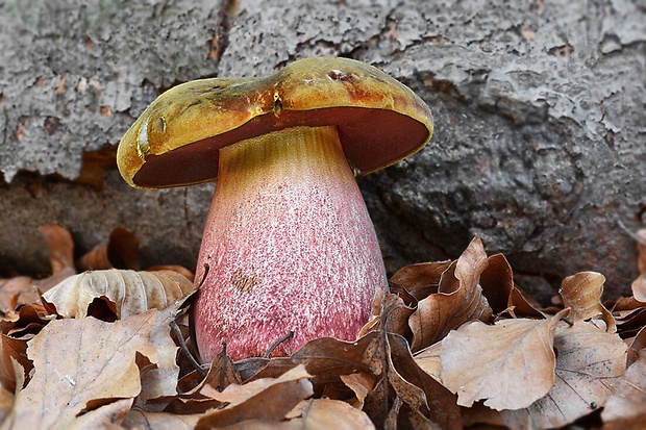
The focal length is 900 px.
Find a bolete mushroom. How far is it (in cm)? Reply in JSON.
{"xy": [279, 195], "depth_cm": 34.8}
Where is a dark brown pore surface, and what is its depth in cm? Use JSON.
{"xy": [350, 122], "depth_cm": 36.0}
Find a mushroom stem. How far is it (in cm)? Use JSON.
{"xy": [286, 246], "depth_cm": 34.2}
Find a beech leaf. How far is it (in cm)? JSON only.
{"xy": [118, 292], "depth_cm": 38.0}
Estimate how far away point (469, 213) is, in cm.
42.3
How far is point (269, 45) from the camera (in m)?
0.440
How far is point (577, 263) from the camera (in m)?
0.428
